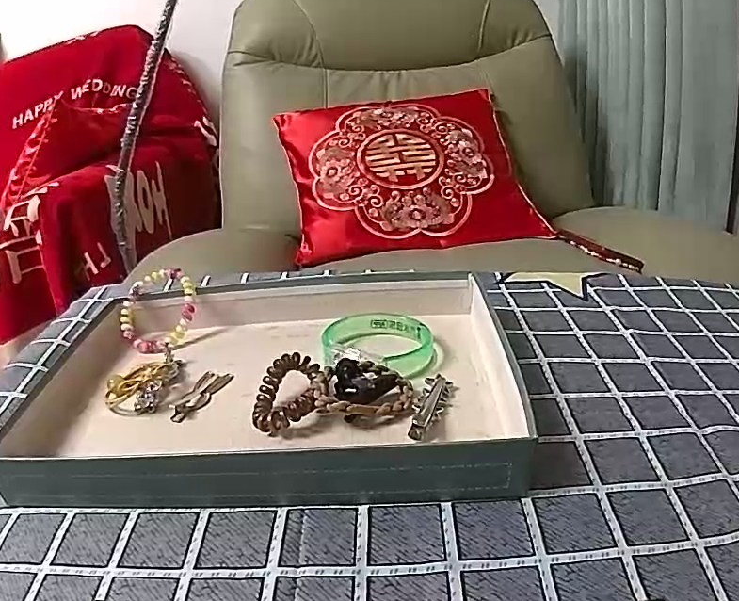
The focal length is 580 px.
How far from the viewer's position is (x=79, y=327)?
495 millimetres

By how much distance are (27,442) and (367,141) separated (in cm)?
81.2

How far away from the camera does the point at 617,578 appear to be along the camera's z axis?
209 mm

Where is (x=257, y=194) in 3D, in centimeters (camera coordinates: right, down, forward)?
(-22.3, -22.0, 114.9)

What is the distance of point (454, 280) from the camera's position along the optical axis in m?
0.44

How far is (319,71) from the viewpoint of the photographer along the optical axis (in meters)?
1.19

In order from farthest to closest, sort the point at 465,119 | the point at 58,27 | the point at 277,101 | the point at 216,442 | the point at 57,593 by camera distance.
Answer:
1. the point at 58,27
2. the point at 277,101
3. the point at 465,119
4. the point at 216,442
5. the point at 57,593

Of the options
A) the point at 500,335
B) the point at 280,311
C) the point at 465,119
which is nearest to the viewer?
the point at 500,335

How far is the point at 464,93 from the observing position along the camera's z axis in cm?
113.0

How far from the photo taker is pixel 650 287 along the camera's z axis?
1.639 feet

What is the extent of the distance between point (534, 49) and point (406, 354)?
3.638 ft

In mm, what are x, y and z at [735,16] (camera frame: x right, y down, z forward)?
(653, -578, 829)

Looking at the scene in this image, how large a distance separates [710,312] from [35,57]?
5.791 feet

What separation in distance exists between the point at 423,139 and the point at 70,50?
3.684 ft

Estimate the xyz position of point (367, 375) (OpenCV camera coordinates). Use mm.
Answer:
(-1, 43, 332)

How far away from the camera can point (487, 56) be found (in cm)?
120.4

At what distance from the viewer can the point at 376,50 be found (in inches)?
46.43

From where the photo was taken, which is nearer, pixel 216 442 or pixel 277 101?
pixel 216 442

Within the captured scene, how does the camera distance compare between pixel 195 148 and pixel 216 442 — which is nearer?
pixel 216 442

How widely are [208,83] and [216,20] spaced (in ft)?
0.67

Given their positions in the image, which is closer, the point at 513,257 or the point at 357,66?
the point at 513,257

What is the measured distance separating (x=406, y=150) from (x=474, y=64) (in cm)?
37.4

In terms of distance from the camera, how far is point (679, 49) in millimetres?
922
